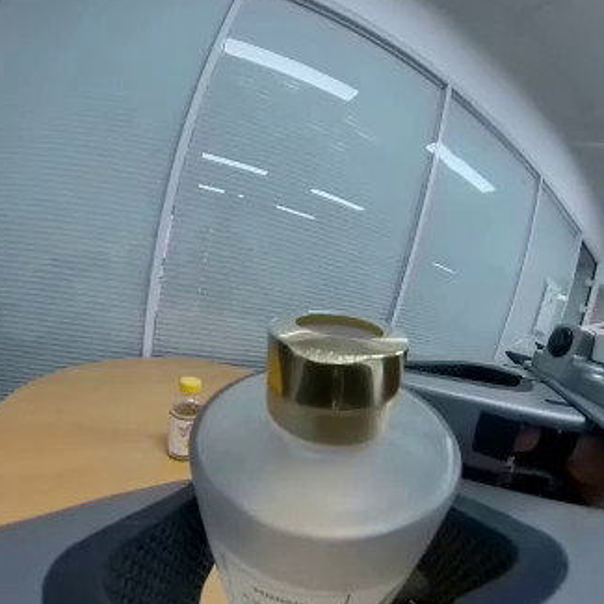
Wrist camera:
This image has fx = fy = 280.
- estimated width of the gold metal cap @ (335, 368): 24 millimetres
